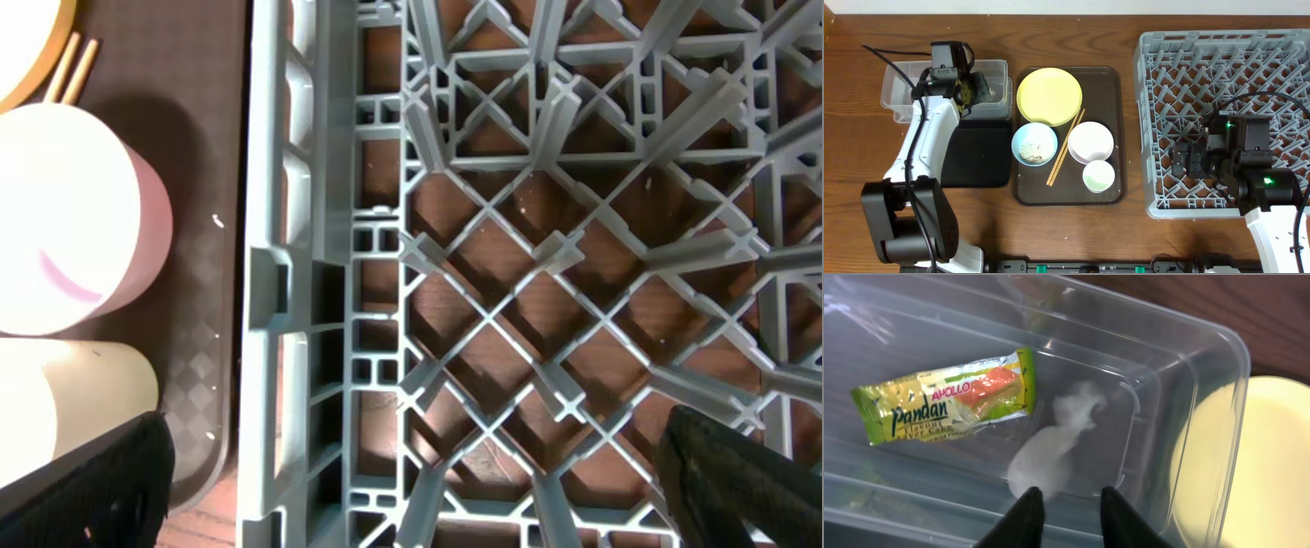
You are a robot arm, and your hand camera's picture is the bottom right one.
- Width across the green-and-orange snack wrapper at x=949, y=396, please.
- 2.1 in
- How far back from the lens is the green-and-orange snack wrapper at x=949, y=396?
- 7.5 in
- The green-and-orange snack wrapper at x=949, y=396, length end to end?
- 5.2 in
